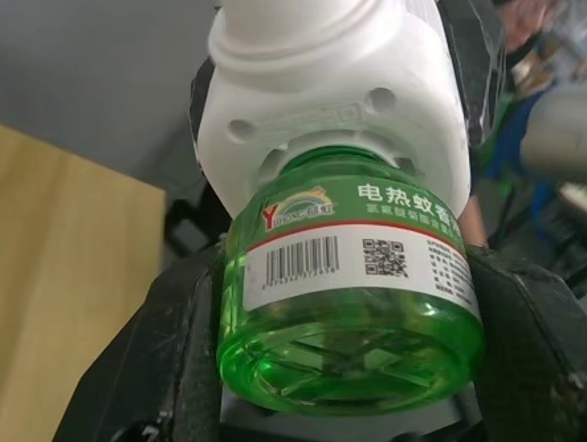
[request] What's the spatial distance between the spot at pixel x=357, y=222 and the spot at pixel x=312, y=24? I need it in centimetres. Roughly is fine.
[reply] 4
[request] If I'm looking through this camera, how far away is the spot at pixel x=296, y=190? I need it in centimetres. Roughly is fine.
[reply] 8
[request] How distant is the spot at pixel x=547, y=372 from the spot at pixel x=236, y=165? I need it in centimetres. Roughly is fine.
[reply] 7
[request] For this image, determine the depth of the spot at pixel x=123, y=209. I need it in centimetres. Roughly is fine.
[reply] 52
[request] The spot at pixel x=323, y=300 is less than 5 cm from camera, true?
[reply] No
[request] Estimate the real-world distance between the spot at pixel x=123, y=209 and the spot at pixel x=296, y=190. I need it in centimetres. Roughly is fine.
[reply] 47
[request] The spot at pixel x=236, y=165 vs the spot at pixel x=547, y=372: is the first one farther from the camera?
[reply] Yes
